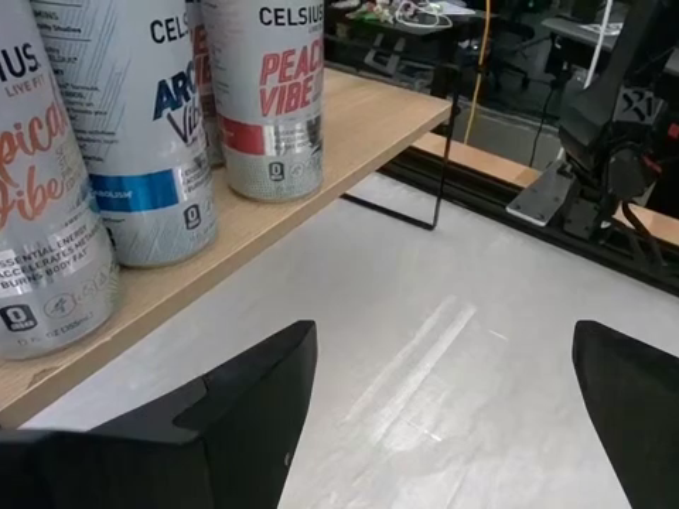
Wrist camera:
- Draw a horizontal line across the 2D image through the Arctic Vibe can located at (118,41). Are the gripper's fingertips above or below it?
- Below
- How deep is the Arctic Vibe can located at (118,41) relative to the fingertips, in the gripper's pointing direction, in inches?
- 3 inches
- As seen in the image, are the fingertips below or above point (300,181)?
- Below
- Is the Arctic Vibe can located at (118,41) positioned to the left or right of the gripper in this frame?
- Left
